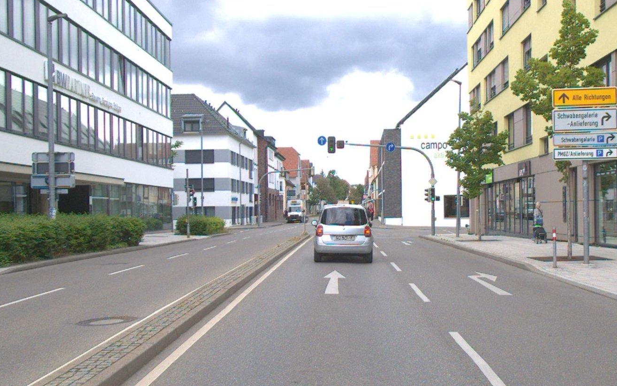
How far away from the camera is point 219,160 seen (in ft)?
256

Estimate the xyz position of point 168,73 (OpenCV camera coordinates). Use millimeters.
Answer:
(-10603, -8642, 58786)

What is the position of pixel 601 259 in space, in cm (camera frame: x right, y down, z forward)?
(855, 185, 2155)

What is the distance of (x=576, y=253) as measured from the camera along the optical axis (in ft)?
79.7

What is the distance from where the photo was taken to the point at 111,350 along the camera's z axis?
7.61 meters

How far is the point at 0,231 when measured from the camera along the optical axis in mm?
22261

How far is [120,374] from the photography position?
21.5 feet

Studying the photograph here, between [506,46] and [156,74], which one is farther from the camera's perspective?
[156,74]

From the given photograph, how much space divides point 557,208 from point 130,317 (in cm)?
2349

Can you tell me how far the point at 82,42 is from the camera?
4036 cm

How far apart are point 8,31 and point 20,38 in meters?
1.35

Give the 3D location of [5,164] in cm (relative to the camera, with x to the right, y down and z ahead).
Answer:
(-1052, -93, 2730)

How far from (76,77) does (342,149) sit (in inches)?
673

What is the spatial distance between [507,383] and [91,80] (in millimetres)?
38196

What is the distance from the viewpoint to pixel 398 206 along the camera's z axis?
78.0 meters

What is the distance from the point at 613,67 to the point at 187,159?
58857 mm

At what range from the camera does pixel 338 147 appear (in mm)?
48792

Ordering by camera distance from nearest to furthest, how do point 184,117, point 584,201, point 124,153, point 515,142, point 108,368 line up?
point 108,368 < point 584,201 < point 515,142 < point 124,153 < point 184,117

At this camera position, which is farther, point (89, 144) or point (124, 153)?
point (124, 153)

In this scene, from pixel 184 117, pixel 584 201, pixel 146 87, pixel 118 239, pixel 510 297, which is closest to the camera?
pixel 510 297

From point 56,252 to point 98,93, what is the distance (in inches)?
719

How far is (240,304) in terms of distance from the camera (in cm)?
1217

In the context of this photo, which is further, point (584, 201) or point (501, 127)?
point (501, 127)
